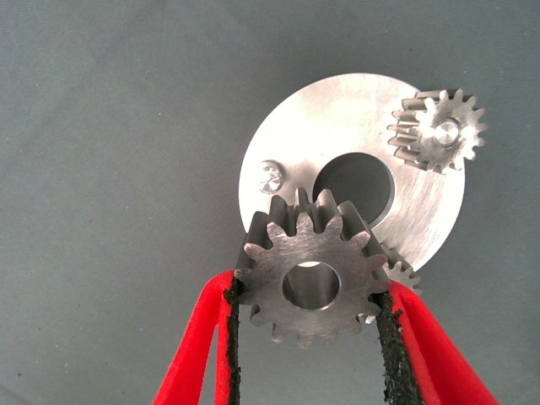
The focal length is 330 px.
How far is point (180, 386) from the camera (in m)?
0.061
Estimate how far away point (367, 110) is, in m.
0.169
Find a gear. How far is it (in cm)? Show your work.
Pixel: (437, 128)
Edges: (434, 91), (440, 172)
Span in pixels = √((440 − 434)² + (172 − 91)²) = 81 px
Actual span ≈ 3.7 cm
Distance = focal length × actual span / span in pixels = 330 × 3.7 / 81 = 15.1 cm
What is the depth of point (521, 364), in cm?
24.0
